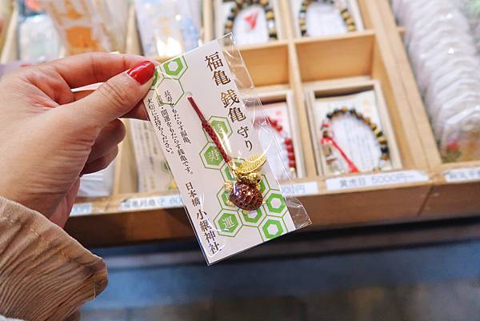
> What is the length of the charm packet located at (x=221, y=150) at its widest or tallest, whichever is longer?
12.0 centimeters
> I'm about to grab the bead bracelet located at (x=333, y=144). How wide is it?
5.9 centimeters
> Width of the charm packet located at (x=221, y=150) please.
6.5 centimeters
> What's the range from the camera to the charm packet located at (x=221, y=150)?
37.1 centimeters
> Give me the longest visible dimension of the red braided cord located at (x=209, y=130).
4.5 centimeters
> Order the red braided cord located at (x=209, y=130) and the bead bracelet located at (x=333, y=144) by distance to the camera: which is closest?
The red braided cord
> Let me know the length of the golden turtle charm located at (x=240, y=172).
7.5 centimeters
